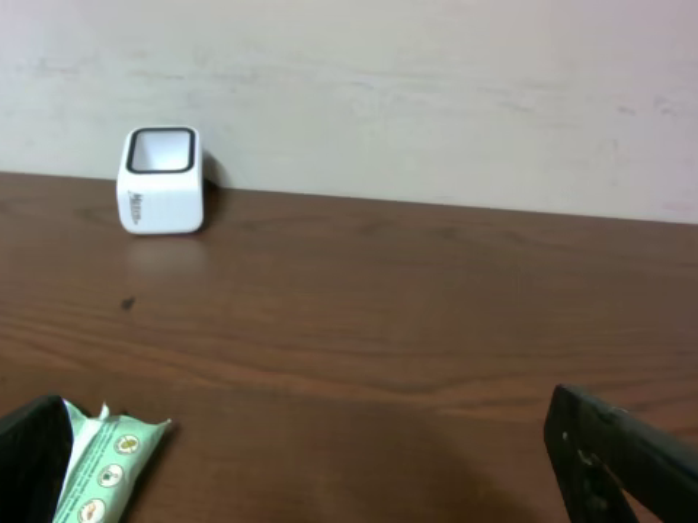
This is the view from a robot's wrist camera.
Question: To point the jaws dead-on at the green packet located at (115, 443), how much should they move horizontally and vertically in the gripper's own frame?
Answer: 3.9 inches to the left and 4.9 inches down

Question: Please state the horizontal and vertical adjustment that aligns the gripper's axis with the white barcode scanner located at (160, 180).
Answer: 5.7 inches to the left and 2.2 inches down

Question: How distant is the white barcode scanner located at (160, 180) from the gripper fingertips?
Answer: 17.0 inches

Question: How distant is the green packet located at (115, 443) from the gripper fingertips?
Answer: 7.8 inches

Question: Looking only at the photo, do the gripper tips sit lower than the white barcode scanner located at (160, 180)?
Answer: yes

